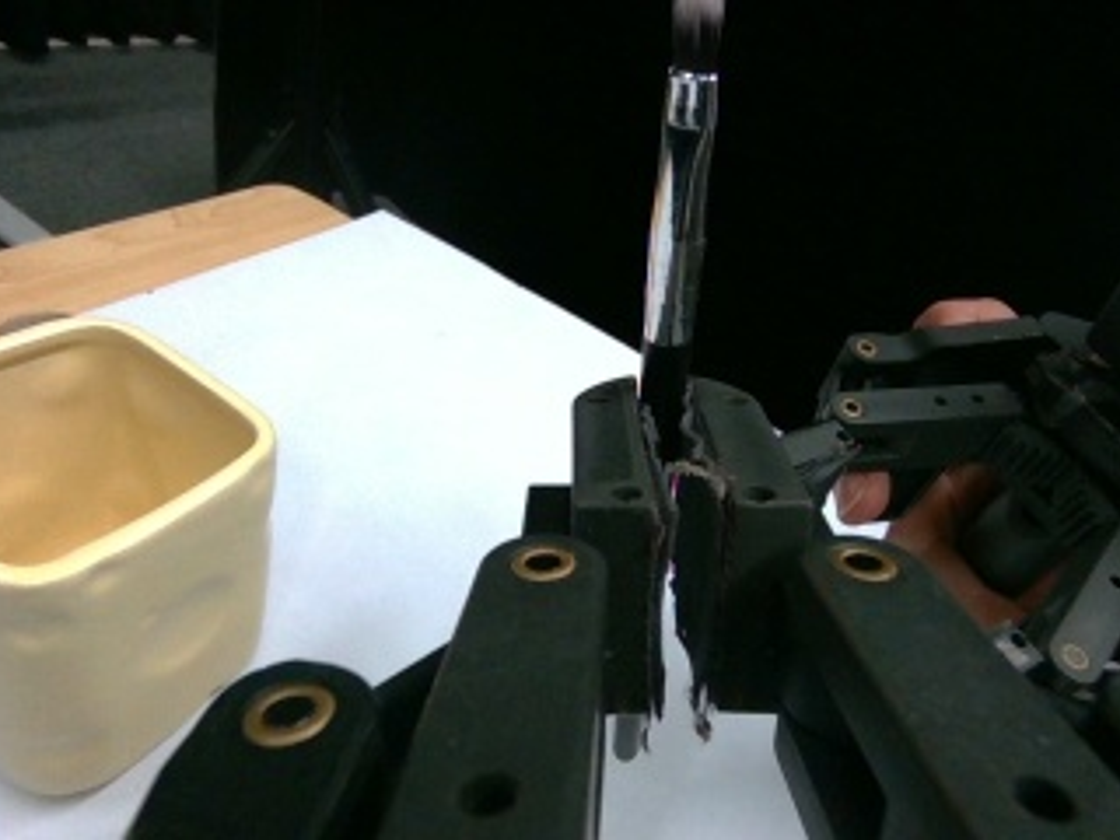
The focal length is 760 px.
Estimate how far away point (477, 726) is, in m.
0.053
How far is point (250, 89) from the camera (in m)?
1.355
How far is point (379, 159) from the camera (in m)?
1.397
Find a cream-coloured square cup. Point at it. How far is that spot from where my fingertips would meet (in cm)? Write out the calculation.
Where the fingertips would meet: at (652, 471), depth: about 11.4 cm
Cream-coloured square cup: at (61, 463), depth: about 24.7 cm
Ahead = object depth - fingertip depth = 24.7 - 11.4 = 13.3 cm
Right of the fingertips: about -18.2 cm
Down from the fingertips: about 0.7 cm
Distance = sqrt(ahead^2 + right^2 + down^2) = sqrt(13.3^2 + (-18.2)^2 + 0.7^2) = 22.6 cm
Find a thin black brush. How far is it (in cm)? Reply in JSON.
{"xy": [677, 218], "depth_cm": 9.1}
